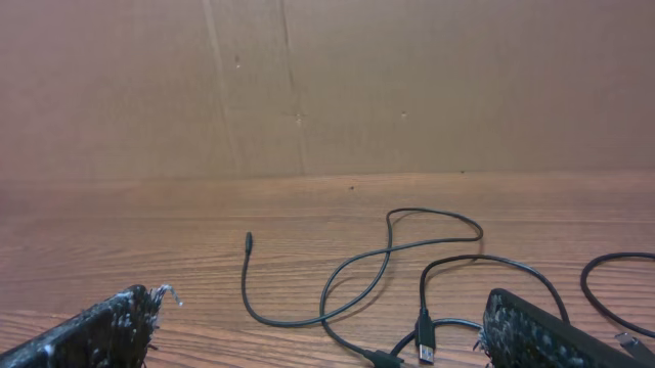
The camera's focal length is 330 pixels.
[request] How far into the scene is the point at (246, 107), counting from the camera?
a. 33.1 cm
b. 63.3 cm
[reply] b
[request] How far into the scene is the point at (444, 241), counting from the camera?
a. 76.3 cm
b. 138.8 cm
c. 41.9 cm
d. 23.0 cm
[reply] c
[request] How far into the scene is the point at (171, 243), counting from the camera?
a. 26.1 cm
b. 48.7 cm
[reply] b
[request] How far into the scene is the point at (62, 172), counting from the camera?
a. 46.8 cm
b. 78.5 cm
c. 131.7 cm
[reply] b
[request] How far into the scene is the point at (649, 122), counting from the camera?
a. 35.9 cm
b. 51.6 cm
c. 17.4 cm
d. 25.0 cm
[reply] b
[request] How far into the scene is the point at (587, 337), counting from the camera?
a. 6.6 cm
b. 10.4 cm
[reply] a
